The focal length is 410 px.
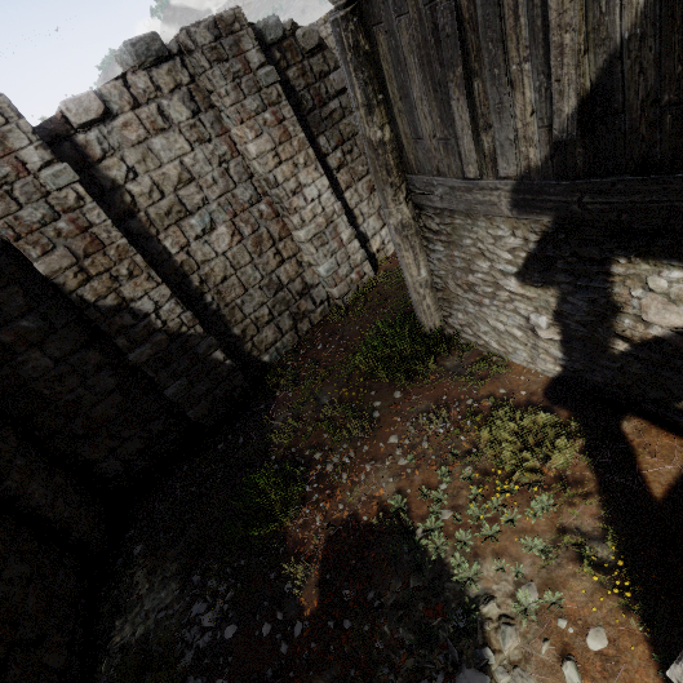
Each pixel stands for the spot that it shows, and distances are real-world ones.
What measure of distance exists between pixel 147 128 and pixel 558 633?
9085mm

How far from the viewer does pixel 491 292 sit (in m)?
5.56

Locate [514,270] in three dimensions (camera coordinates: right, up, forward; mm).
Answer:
(2093, 854, 4861)

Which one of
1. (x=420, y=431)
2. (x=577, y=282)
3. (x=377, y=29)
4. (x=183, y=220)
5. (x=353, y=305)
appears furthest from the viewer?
(x=353, y=305)

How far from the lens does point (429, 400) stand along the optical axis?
643 centimetres

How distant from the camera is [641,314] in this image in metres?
3.73

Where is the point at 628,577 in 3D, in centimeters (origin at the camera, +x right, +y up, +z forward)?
(249, -205, 352)

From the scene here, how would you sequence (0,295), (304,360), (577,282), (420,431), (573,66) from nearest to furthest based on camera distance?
(573,66) < (577,282) < (420,431) < (0,295) < (304,360)

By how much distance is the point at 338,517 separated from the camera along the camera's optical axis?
18.5ft

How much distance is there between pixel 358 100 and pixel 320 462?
16.9ft

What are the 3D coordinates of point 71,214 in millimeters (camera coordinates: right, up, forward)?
(-4223, 1992, 6654)

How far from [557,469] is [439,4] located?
4902 millimetres

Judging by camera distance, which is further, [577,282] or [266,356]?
[266,356]

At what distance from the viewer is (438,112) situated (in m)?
4.48

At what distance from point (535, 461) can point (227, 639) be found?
4.19 metres

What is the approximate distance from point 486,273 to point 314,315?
5.59 metres

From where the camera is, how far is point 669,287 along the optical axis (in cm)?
336

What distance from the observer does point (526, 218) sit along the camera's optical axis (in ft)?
13.7

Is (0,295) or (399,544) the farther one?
(0,295)

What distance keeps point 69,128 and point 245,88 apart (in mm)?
3128

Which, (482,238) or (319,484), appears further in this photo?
(319,484)

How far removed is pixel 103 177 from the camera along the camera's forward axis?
7.14 metres

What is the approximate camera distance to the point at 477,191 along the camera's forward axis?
4.56 metres
